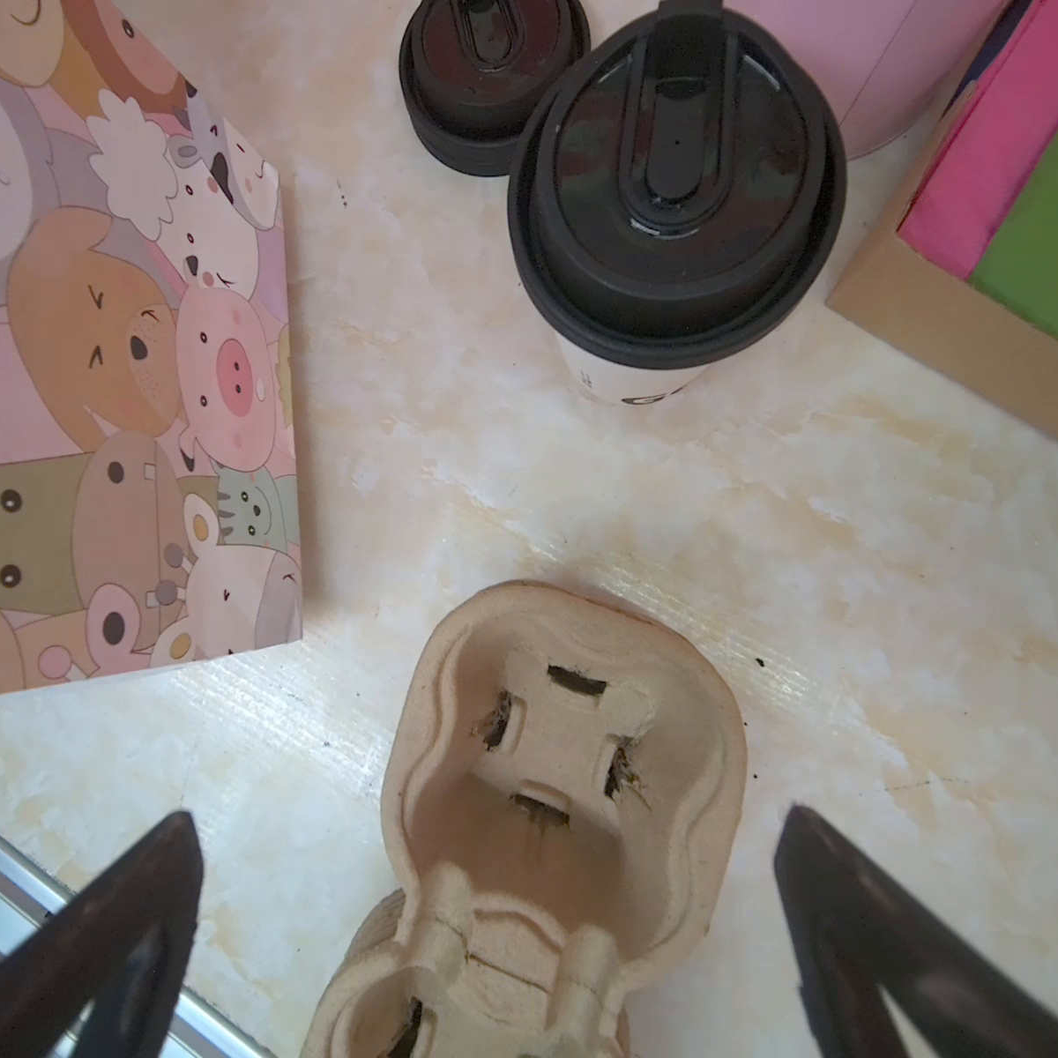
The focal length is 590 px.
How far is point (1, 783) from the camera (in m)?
0.298
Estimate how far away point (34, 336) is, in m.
0.159
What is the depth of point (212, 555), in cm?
22.3
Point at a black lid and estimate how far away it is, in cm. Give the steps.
Pixel: (681, 167)
Edge pixels: (566, 75), (774, 302)
Apparent span = sqrt((774 - 566)^2 + (302 - 75)^2) = 308 px
Physical span: about 7.8 cm
Depth = focal length * physical span / apparent span = 590 * 7.8 / 308 = 14.9 cm
